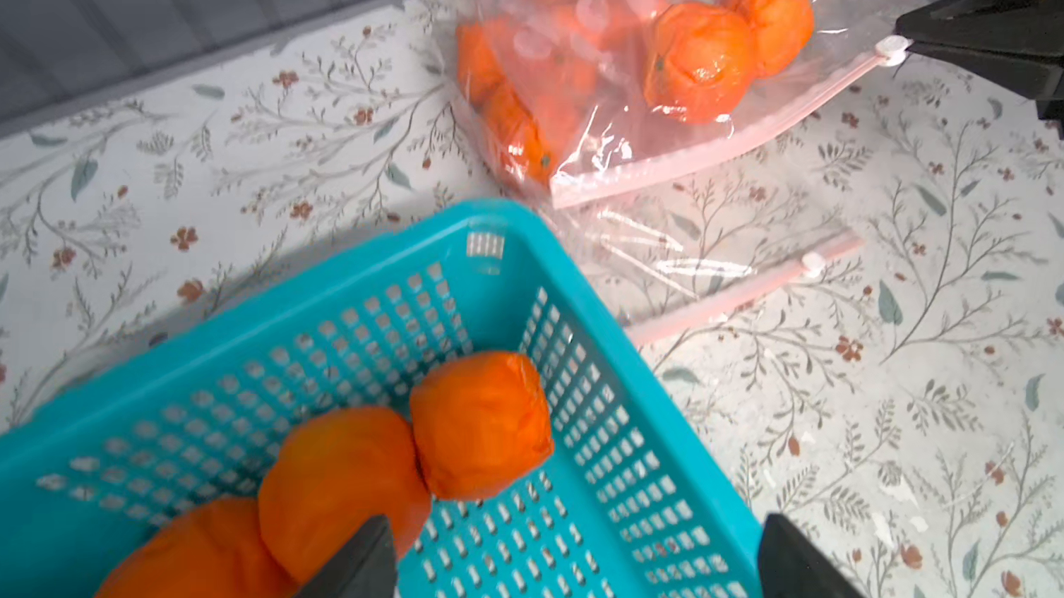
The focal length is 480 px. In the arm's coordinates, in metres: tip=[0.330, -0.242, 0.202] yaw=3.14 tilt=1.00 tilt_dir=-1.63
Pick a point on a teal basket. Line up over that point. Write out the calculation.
Teal basket: at (585, 582)
Spot straight below the gripper: (546, 554)
Error right in the image ≈ 0.022 m
Error up in the image ≈ -0.013 m
Image right, in the arm's axes = (cos(yaw), sin(yaw)) = (cos(3.14), sin(3.14)) = (-1.000, 0.002)
Image up, in the arm's axes = (-sin(yaw), cos(yaw)) = (-0.002, -1.000)
Move = error right × image right + error up × image up = 0.022 × (-1.000, 0.002) + (-0.013) × (-0.002, -1.000) = (-0.022, 0.013) m
Target = tip + move = (0.330, -0.242) + (-0.022, 0.013) = (0.308, -0.229) m
Distance to move = √((-0.022)² + 0.013²) = 0.026 m
Lined up before the move (within 0.02 m)? 0.026 ≥ 0.02, so no
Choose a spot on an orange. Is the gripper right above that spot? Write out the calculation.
Orange: at (341, 476)
Spot straight below the gripper: (546, 554)
Error right in the image ≈ -0.088 m
Error up in the image ≈ 0.025 m
Image right, in the arm's axes = (cos(yaw), sin(yaw)) = (cos(3.14), sin(3.14)) = (-1.000, 0.002)
Image up, in the arm's axes = (-sin(yaw), cos(yaw)) = (-0.002, -1.000)
Move = error right × image right + error up × image up = -0.088 × (-1.000, 0.002) + 0.025 × (-0.002, -1.000) = (0.088, -0.025) m
Target = tip + move = (0.330, -0.242) + (0.088, -0.025) = (0.418, -0.267) m
Distance to move = √(0.088² + (-0.025)²) = 0.091 m
Lined up (within 0.02 m)? 0.091 ≥ 0.02, so no
